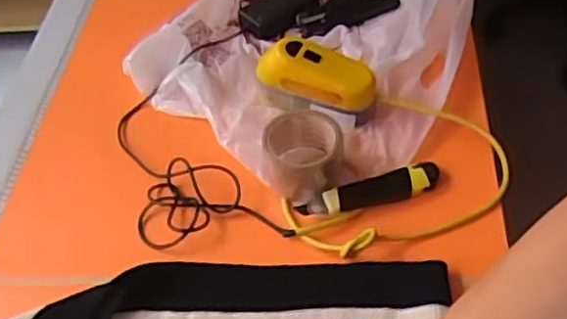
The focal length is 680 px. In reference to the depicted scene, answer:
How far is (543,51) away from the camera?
6.276 feet

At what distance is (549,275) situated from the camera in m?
0.45

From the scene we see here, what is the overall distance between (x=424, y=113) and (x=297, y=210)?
0.698ft

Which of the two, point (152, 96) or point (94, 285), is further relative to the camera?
point (152, 96)

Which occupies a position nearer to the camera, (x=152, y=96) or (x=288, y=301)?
(x=288, y=301)

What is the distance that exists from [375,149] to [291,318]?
0.859ft

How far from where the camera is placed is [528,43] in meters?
1.91

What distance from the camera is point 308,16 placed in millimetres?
991

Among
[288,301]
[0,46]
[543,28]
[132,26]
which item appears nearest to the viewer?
[288,301]

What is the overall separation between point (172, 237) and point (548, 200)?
149.3cm

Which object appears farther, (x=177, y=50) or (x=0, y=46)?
(x=0, y=46)

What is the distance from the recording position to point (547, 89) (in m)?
1.95

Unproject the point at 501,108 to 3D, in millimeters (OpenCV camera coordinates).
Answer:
(636, -150, 1970)

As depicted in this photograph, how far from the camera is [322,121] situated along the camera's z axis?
2.633 ft

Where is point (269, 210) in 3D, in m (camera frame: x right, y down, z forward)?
(-0.016, 0.061, 0.808)

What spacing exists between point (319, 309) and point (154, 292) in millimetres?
173

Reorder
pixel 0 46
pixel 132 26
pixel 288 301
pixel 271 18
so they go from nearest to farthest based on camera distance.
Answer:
pixel 288 301 < pixel 271 18 < pixel 132 26 < pixel 0 46

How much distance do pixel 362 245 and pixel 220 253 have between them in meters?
0.15

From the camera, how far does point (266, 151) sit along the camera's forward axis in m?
0.77

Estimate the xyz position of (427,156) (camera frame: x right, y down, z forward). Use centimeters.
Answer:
(17.5, -0.4, 82.3)

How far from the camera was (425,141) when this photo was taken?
832 millimetres

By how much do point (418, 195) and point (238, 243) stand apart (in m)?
0.21

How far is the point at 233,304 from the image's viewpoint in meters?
0.71
